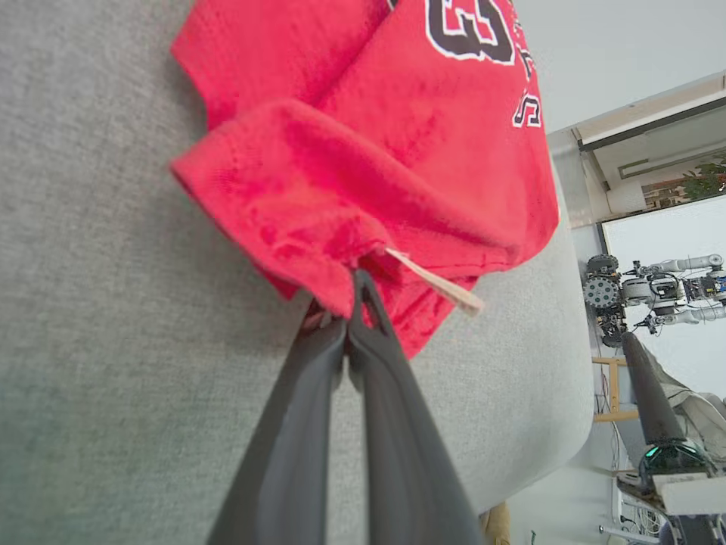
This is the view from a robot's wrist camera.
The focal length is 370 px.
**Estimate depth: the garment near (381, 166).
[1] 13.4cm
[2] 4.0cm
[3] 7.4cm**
[1] 13.4cm

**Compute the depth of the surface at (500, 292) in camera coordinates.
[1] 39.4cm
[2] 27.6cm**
[2] 27.6cm

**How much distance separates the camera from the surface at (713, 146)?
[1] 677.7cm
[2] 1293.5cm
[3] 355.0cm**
[3] 355.0cm

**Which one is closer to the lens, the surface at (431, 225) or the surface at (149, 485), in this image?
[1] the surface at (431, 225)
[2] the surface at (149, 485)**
[2] the surface at (149, 485)

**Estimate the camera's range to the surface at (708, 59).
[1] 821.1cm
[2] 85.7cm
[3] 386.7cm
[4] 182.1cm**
[2] 85.7cm

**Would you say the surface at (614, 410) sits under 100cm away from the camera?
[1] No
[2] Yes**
[1] No

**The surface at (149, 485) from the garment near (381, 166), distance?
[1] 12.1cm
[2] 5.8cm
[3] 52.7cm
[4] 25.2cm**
[1] 12.1cm

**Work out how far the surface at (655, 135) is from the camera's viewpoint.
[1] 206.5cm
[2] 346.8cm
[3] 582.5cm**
[2] 346.8cm

